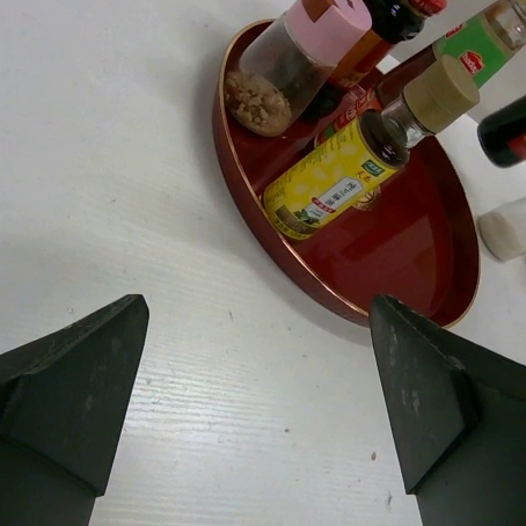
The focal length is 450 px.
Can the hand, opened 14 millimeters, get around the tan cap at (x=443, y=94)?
No.
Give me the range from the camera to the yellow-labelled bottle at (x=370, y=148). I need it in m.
0.235
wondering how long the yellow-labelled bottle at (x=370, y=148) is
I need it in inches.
5.4
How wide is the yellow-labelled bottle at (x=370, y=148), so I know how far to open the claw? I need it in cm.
3.6
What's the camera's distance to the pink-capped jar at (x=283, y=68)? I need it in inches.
11.9
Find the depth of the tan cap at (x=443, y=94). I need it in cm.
20.7
